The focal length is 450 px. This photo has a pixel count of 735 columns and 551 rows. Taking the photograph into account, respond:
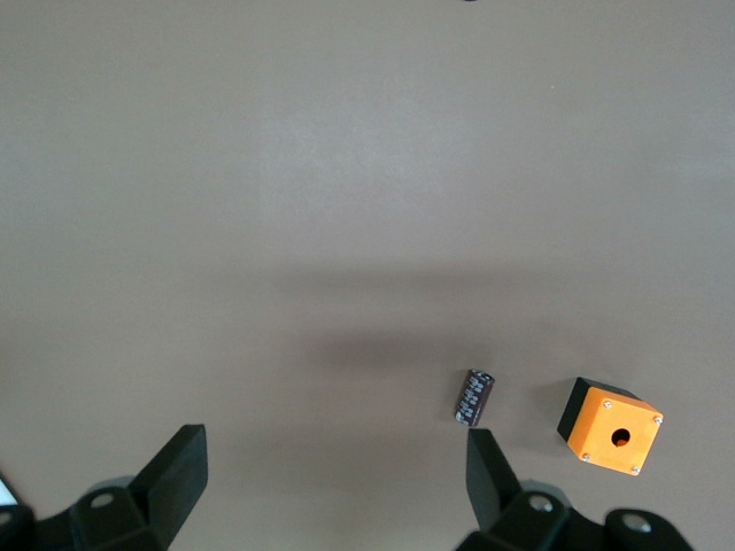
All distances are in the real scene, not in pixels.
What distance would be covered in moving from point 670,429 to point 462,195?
0.395 m

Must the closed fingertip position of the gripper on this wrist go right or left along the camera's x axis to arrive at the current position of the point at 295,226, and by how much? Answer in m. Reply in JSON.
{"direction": "left", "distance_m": 0.075}

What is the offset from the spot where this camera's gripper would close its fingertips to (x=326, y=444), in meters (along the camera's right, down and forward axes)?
(-0.044, 0.152, 0.395)

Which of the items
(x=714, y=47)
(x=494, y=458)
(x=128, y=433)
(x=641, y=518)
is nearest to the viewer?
(x=641, y=518)

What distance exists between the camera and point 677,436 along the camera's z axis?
553mm

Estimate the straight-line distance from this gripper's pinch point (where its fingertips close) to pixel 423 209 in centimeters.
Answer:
37.9

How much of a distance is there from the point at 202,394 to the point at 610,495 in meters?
0.536

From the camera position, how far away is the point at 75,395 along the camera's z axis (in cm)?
55.2

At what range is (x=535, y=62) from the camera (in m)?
0.483

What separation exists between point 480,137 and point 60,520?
0.488m

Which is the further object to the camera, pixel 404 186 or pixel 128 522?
pixel 404 186

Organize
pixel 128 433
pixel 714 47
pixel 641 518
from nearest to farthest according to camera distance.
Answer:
pixel 641 518 < pixel 714 47 < pixel 128 433

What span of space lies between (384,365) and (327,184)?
0.226m

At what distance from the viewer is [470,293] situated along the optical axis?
52.5cm

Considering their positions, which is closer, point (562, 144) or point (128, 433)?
point (562, 144)

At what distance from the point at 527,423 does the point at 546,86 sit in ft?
1.304

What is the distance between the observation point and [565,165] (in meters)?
0.500

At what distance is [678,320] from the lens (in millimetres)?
528

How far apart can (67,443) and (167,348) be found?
0.621 ft

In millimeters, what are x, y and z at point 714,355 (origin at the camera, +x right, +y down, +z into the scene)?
(419, 95, 535)

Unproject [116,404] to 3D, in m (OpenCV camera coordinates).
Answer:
(-0.318, 0.160, 0.553)

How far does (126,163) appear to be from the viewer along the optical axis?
0.505 metres

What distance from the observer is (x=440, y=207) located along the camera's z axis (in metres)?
0.509

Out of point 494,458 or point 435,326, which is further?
point 435,326

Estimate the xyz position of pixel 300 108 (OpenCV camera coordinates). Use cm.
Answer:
(-7.8, -18.8, 49.3)

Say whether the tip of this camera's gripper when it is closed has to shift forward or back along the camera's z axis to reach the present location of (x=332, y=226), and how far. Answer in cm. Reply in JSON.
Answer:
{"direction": "forward", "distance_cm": 35.0}

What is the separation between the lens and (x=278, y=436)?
1.831 ft
